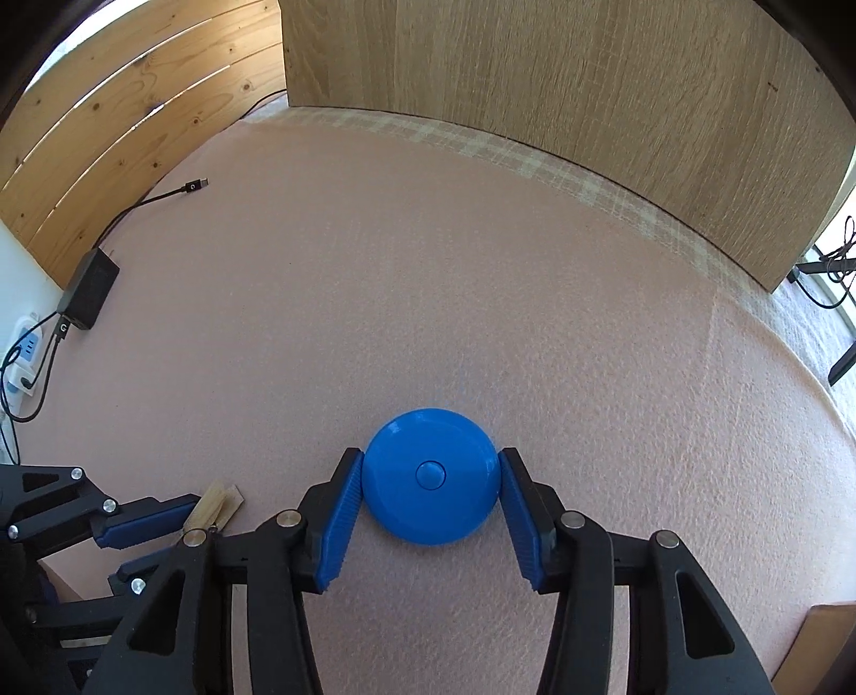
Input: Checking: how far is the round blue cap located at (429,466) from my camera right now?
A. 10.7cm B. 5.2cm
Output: A. 10.7cm
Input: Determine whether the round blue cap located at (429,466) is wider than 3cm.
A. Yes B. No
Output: A. Yes
